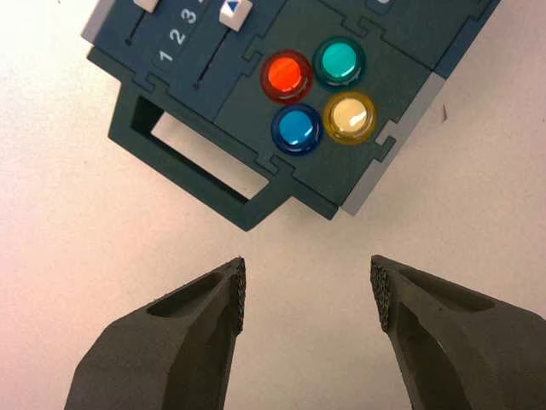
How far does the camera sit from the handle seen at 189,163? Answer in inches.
10.2 inches
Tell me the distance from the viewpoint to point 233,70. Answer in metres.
0.239 metres
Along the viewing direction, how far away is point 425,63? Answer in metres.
0.220 metres
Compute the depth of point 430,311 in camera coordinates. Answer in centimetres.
9.0 centimetres
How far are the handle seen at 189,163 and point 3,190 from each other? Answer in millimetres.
240 millimetres
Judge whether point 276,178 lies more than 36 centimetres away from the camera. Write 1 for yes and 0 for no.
0
